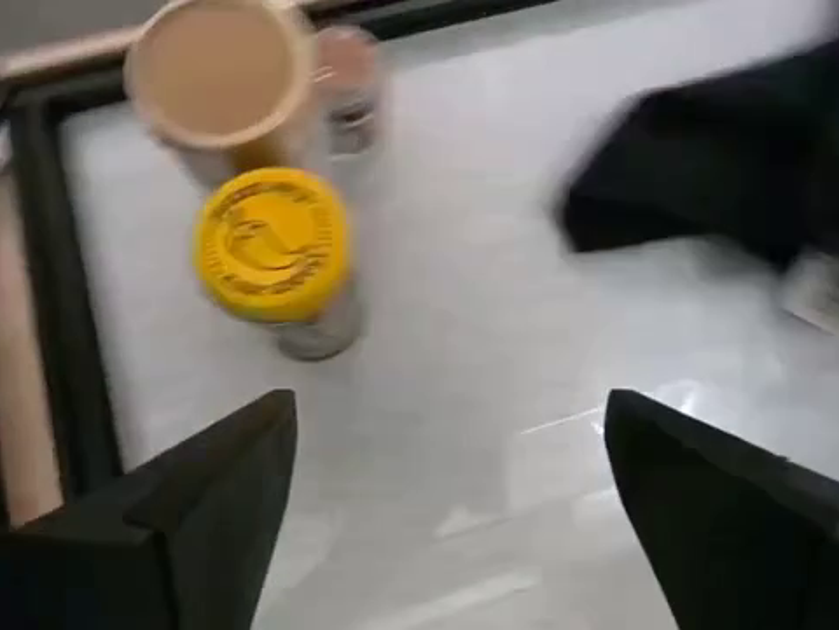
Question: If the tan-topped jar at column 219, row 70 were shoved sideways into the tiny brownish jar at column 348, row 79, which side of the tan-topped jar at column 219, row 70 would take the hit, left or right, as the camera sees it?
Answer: Right.

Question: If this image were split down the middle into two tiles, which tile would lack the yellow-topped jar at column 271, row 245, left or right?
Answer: Right.

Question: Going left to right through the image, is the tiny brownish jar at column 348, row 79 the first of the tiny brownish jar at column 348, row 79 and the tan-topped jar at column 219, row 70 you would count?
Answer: No.

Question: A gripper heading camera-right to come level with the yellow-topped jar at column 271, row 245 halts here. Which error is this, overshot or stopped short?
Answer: Overshot.

